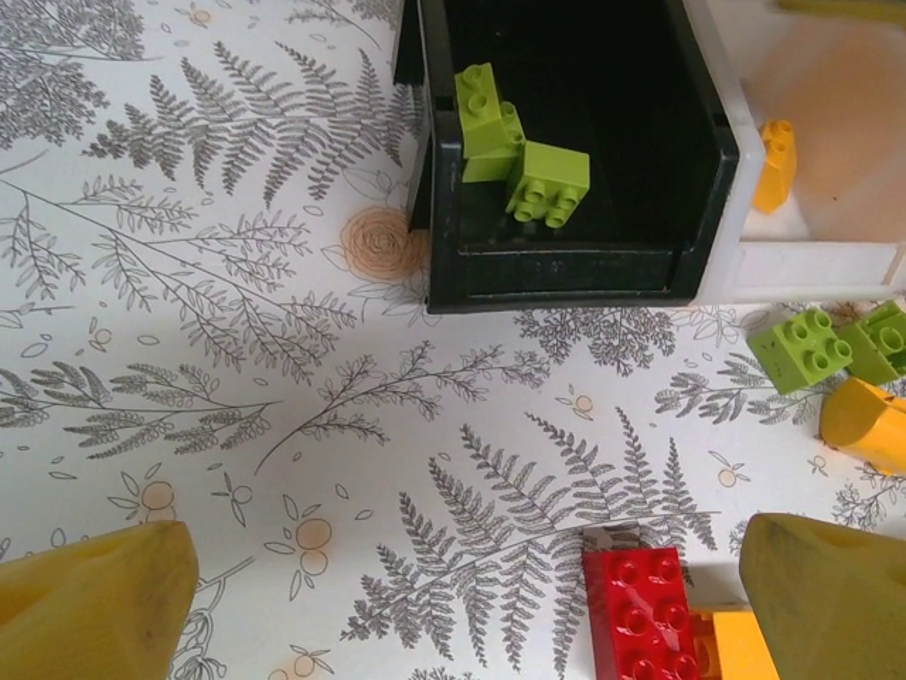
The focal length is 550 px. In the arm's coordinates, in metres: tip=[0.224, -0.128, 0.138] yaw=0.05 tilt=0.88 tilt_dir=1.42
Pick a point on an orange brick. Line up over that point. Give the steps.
Orange brick: at (732, 648)
Where the gripper would land: (390, 563)
Offset right in the image ≈ 0.117 m
Offset up in the image ≈ -0.029 m
Image right, in the arm's axes = (cos(yaw), sin(yaw)) = (cos(0.05), sin(0.05)) = (0.999, 0.050)
Image up, in the arm's axes = (-sin(yaw), cos(yaw)) = (-0.050, 0.999)
Move = offset right × image right + offset up × image up = 0.117 × (0.999, 0.050) + (-0.029) × (-0.050, 0.999) = (0.118, -0.023) m
Target = tip + move = (0.224, -0.128) + (0.118, -0.023) = (0.342, -0.151) m
Distance to move = √(0.118² + (-0.023)²) = 0.120 m
Lined up before the move (within 0.02 m)? 0.120 ≥ 0.02, so no
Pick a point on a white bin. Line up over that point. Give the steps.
White bin: at (813, 264)
Where the gripper would land: (390, 563)
Offset right in the image ≈ 0.184 m
Offset up in the image ≈ 0.125 m
Image right, in the arm's axes = (cos(yaw), sin(yaw)) = (cos(0.05), sin(0.05)) = (0.999, 0.050)
Image up, in the arm's axes = (-sin(yaw), cos(yaw)) = (-0.050, 0.999)
Move = offset right × image right + offset up × image up = 0.184 × (0.999, 0.050) + 0.125 × (-0.050, 0.999) = (0.178, 0.134) m
Target = tip + move = (0.224, -0.128) + (0.178, 0.134) = (0.402, 0.006) m
Distance to move = √(0.178² + 0.134²) = 0.223 m
Lined up before the move (within 0.02 m)? 0.223 ≥ 0.02, so no
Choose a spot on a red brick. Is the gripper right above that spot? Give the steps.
Red brick: at (637, 609)
Where the gripper would land: (390, 563)
Offset right in the image ≈ 0.086 m
Offset up in the image ≈ -0.016 m
Image right, in the arm's axes = (cos(yaw), sin(yaw)) = (cos(0.05), sin(0.05)) = (0.999, 0.050)
Image up, in the arm's axes = (-sin(yaw), cos(yaw)) = (-0.050, 0.999)
Move = offset right × image right + offset up × image up = 0.086 × (0.999, 0.050) + (-0.016) × (-0.050, 0.999) = (0.087, -0.012) m
Target = tip + move = (0.224, -0.128) + (0.087, -0.012) = (0.311, -0.140) m
Distance to move = √(0.087² + (-0.012)²) = 0.088 m
Lined up (within 0.02 m)? 0.088 ≥ 0.02, so no
